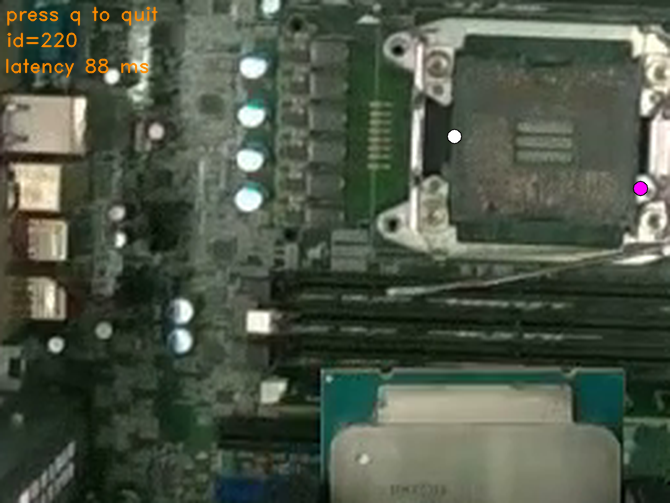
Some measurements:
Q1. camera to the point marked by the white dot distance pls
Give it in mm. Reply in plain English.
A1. Roughly 324mm from the viewpoint.

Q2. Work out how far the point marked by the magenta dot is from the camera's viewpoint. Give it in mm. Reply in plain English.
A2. Roughly 323mm.

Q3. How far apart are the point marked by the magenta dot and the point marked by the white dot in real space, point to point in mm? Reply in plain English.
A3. Around 61mm.

